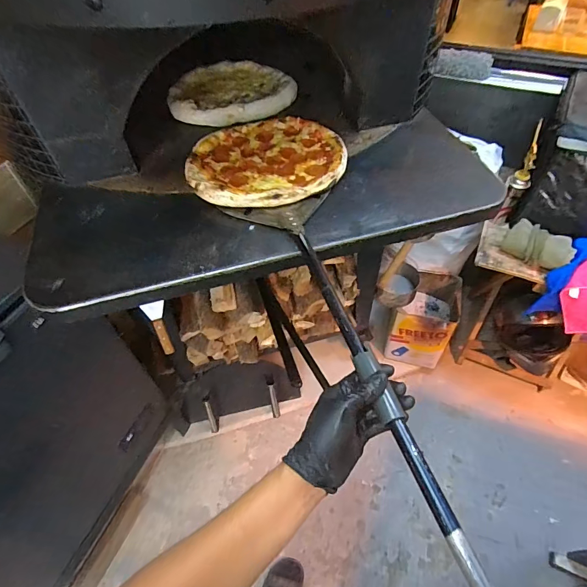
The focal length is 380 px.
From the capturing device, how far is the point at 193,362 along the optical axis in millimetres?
1408

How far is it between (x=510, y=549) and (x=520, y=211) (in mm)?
1137

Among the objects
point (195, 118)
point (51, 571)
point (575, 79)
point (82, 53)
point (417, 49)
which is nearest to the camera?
point (82, 53)

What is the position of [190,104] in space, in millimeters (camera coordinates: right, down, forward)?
(-230, -422, 858)

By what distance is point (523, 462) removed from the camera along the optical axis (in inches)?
57.00

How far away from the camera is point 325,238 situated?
60.4 centimetres

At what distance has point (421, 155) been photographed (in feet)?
2.501

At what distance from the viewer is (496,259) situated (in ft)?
3.937

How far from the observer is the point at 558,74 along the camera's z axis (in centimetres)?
121.7

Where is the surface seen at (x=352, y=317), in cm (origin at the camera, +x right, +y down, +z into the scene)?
(22.8, 9.3, 146.3)

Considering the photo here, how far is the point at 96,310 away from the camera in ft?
3.243

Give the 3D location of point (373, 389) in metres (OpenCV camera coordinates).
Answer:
(0.088, 0.105, 0.418)

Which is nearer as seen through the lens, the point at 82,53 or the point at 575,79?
the point at 82,53

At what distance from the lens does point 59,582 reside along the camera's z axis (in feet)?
3.572

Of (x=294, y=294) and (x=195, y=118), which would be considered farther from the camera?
(x=294, y=294)

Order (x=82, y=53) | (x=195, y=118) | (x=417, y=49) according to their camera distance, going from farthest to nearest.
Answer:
(x=195, y=118)
(x=417, y=49)
(x=82, y=53)

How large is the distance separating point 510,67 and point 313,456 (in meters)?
1.487

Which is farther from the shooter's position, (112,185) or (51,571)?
(51,571)

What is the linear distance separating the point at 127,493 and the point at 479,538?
4.045 feet

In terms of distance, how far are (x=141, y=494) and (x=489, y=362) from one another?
148.6 cm

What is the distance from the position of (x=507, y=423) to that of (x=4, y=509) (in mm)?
1709

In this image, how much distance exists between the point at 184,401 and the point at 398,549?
92.6 centimetres

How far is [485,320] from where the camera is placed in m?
1.632
